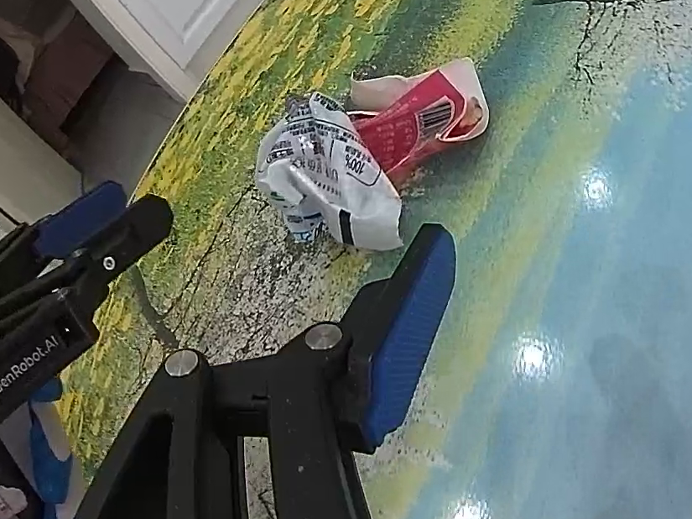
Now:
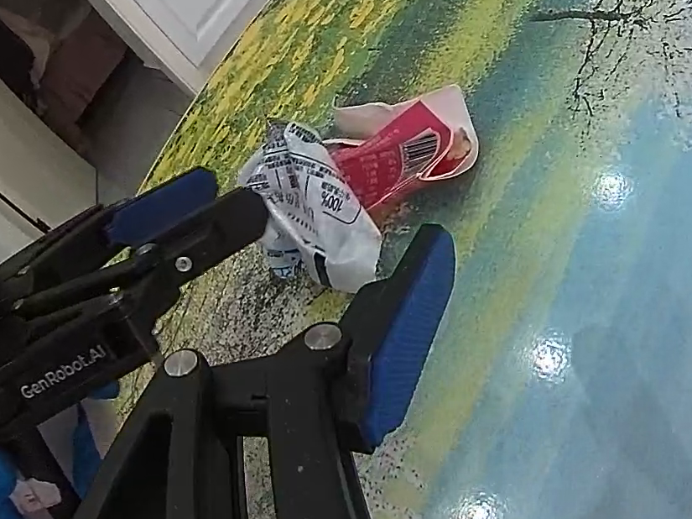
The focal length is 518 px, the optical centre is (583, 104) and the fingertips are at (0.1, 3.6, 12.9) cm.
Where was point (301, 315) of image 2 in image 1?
[319, 278]
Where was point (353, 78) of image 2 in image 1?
[361, 61]
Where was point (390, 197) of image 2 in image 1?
[408, 161]
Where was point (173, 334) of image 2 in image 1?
[183, 312]
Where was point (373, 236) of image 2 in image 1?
[393, 197]
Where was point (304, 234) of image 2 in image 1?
[327, 196]
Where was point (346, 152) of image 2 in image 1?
[364, 122]
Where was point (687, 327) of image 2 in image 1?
[681, 298]
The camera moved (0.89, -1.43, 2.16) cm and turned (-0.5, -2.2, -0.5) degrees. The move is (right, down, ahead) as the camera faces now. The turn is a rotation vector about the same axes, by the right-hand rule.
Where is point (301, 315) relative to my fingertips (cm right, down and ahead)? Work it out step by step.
In image 1: (319, 278)
Lens distortion: too large to triangulate
Estimated depth ~ 18.4 cm
Right of the camera ~ -12.0 cm
Down from the camera ~ 9.0 cm
Offset = (right, down, depth) - fingertips = (-12.0, 9.0, 18.4) - (0.1, 3.6, 12.9) = (-12.1, 5.4, 5.5) cm
Between the fingers? no
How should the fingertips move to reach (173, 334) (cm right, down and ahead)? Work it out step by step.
In image 1: (183, 312)
Lens distortion: too large to triangulate
Estimated depth ~ 20.3 cm
Right of the camera ~ -23.4 cm
Down from the camera ~ 13.1 cm
Offset = (right, down, depth) - fingertips = (-23.4, 13.1, 20.3) - (0.1, 3.6, 12.9) = (-23.5, 9.5, 7.4) cm
Between the fingers? no
